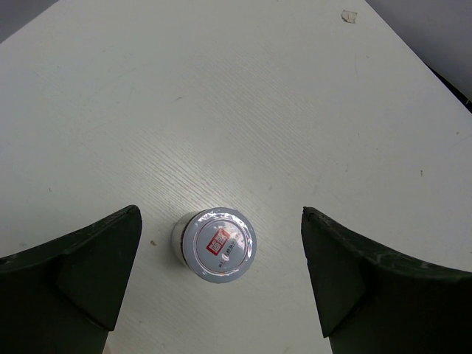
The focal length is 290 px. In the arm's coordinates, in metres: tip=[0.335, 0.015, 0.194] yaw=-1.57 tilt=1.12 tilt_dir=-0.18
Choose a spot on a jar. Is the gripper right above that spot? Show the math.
Jar: at (220, 245)
Where the gripper would land: (177, 224)
Offset right in the image ≈ 0.028 m
Offset up in the image ≈ -0.018 m
Image right, in the arm's axes = (cos(yaw), sin(yaw)) = (cos(-1.57), sin(-1.57)) = (0.001, -1.000)
Image up, in the arm's axes = (-sin(yaw), cos(yaw)) = (1.000, 0.001)
Move = offset right × image right + offset up × image up = 0.028 × (0.001, -1.000) + (-0.018) × (1.000, 0.001) = (-0.018, -0.028) m
Target = tip + move = (0.335, 0.015) + (-0.018, -0.028) = (0.317, -0.013) m
Length of the move = √((-0.018)² + (-0.028)²) = 0.033 m
Lined up (within 0.02 m)? 0.033 ≥ 0.02, so no
